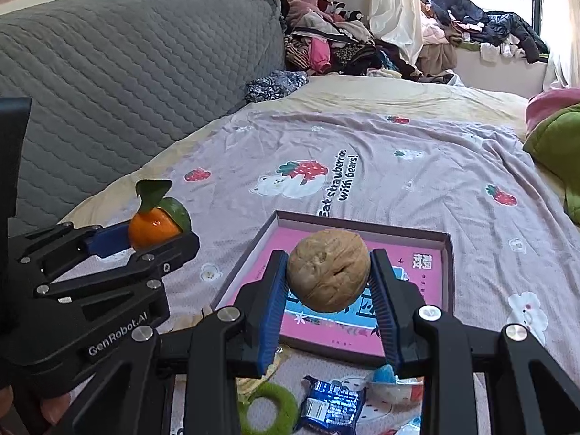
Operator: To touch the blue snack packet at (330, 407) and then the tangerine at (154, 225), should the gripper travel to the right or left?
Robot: left
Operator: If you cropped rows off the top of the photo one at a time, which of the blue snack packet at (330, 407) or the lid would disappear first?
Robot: the lid
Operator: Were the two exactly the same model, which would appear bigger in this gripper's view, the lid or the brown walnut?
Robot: the brown walnut
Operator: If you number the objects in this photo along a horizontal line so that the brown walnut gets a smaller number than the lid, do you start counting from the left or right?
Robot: left
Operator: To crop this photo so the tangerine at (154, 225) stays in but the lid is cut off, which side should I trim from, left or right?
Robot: right
